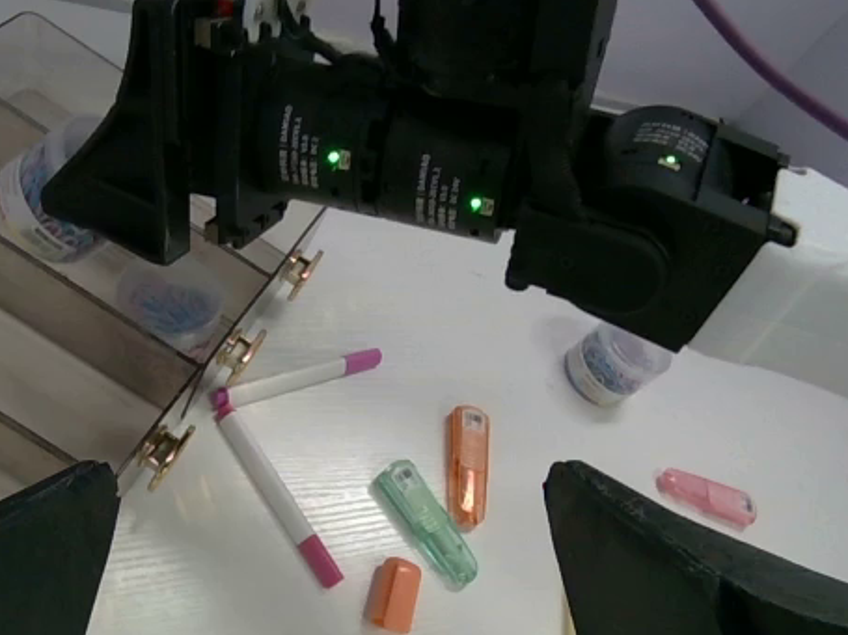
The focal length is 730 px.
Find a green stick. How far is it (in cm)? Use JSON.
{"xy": [424, 522], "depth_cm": 44.4}
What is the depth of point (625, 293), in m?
0.25
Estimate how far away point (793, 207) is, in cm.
24.4
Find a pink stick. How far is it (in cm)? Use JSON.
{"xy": [705, 496], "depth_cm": 55.5}
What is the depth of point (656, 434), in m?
0.58
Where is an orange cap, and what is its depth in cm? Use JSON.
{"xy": [390, 596], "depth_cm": 40.9}
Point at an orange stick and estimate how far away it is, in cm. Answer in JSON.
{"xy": [468, 466], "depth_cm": 47.6}
